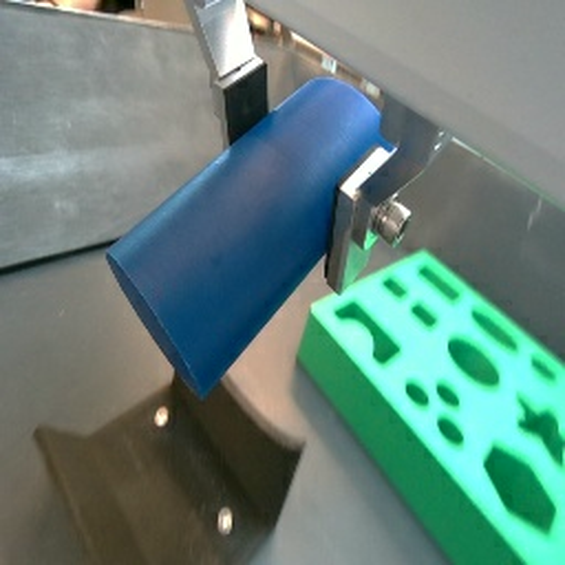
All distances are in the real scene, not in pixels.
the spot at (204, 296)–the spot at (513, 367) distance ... 362 millimetres
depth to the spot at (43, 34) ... 371 millimetres
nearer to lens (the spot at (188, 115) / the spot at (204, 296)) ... The spot at (204, 296)
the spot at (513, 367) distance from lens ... 346 millimetres
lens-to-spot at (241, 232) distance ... 110 millimetres
